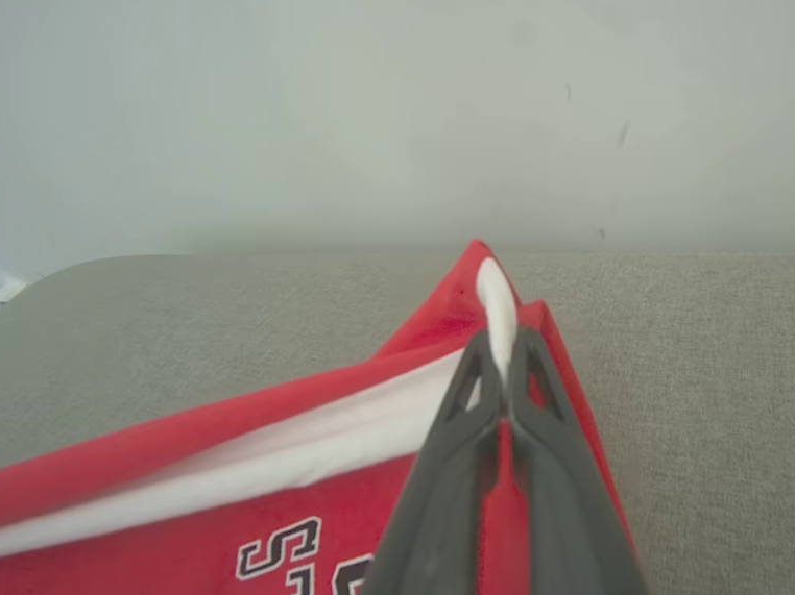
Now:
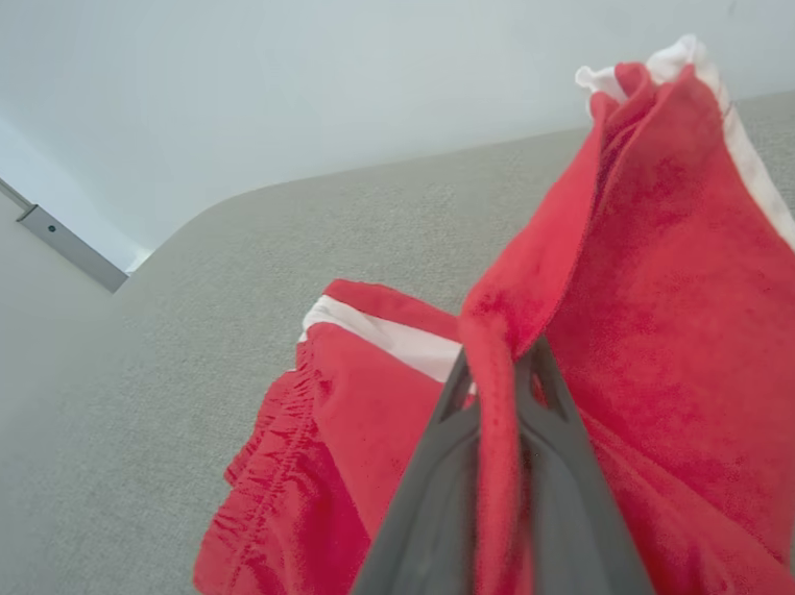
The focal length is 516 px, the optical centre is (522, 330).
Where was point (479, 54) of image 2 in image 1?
[336, 140]
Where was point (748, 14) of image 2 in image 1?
[629, 145]
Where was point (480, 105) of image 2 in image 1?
[341, 190]
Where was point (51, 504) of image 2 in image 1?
out of view
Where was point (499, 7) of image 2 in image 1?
[355, 96]
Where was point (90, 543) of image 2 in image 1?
out of view
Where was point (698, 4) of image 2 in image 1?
[576, 128]
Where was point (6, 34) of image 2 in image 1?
out of view
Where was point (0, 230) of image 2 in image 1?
out of view
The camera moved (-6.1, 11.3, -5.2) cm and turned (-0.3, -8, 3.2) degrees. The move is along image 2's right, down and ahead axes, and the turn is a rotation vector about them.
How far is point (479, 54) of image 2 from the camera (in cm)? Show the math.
In image 1: (336, 140)
Lens distortion: small
With the camera's turn undone = (336, 140) rotated by (0.3, 8, -3.2) degrees = (404, 153)
Parallax in y = 153 - 54 = 99 px
Pixels from centre = 153 - 330 = -177 px
Depth = (focal length × move down - pixels from centre × move ahead) / parallax = (516 × 11.3 - (-177) × (-5.2)) / 99 = (5830.8 - 920.4) / 99 = 4910.4 / 99 = 49.6 cm
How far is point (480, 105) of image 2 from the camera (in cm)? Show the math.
In image 1: (341, 190)
Lens distortion: small
With the camera's turn undone = (341, 190) rotated by (0.3, 8, -3.2) degrees = (411, 201)
Parallax in y = 201 - 105 = 96 px
Pixels from centre = 201 - 330 = -129 px
Depth = (focal length × move down - pixels from centre × move ahead) / parallax = (516 × 11.3 - (-129) × (-5.2)) / 96 = (5830.8 - 670.8) / 96 = 5160 / 96 = 53.8 cm
